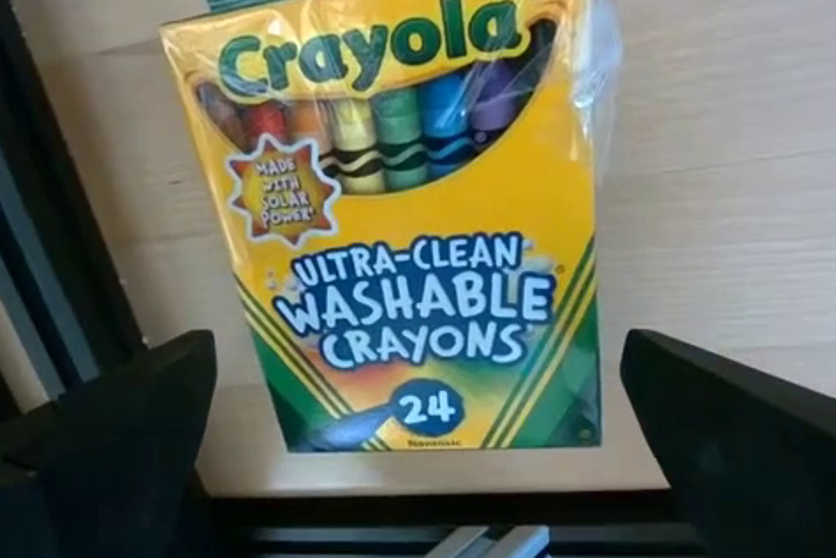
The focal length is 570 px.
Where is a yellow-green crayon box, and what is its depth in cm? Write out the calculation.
Position in the image: (396, 150)
Endpoints: (232, 266), (592, 189)
Span in pixels = √((592 - 232)² + (266 - 189)²) = 368 px
Real span ≈ 6.9 cm
Depth = focal length × real span / span in pixels = 570 × 6.9 / 368 = 10.7 cm
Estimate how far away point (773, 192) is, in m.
0.119
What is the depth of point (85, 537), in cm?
6.5
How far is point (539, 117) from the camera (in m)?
0.093
